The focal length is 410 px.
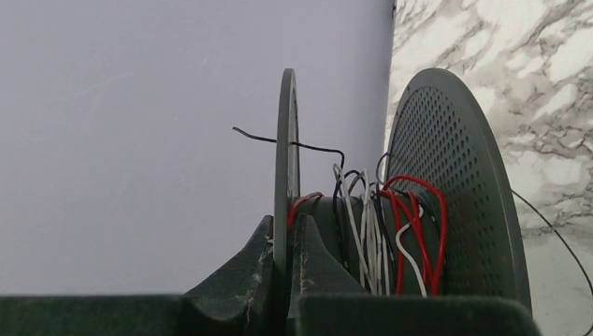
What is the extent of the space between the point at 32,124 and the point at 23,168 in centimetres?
4.7

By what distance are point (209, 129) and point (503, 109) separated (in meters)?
0.337

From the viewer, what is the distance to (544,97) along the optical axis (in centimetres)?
35.4

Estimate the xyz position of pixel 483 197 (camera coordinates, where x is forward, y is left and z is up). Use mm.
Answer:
(124, -58, -9)

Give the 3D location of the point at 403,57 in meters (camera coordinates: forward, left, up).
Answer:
(0.568, -0.152, 0.156)

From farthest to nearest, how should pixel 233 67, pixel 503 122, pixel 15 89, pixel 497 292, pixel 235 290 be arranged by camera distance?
pixel 233 67
pixel 15 89
pixel 503 122
pixel 497 292
pixel 235 290

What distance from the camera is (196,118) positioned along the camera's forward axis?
20.05 inches

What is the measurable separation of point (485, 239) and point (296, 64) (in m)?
0.497

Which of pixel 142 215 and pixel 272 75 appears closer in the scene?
pixel 142 215

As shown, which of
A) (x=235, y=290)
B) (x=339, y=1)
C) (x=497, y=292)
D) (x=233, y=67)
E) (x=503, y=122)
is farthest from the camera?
(x=339, y=1)

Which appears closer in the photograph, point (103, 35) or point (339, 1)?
point (103, 35)

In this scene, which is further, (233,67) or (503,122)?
(233,67)

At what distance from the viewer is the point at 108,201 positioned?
1.479 feet

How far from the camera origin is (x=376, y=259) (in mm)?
156

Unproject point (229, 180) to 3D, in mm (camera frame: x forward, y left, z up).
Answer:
(512, 84, -15)

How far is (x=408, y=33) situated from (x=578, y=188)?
34.3 cm

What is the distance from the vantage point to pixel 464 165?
0.138 metres

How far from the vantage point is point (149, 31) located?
1.649 feet

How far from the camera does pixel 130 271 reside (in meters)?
0.447

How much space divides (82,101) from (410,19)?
1.452ft

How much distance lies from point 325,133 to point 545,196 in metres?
0.311

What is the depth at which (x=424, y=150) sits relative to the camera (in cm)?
17.6

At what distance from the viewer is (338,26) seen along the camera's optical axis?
0.627 metres
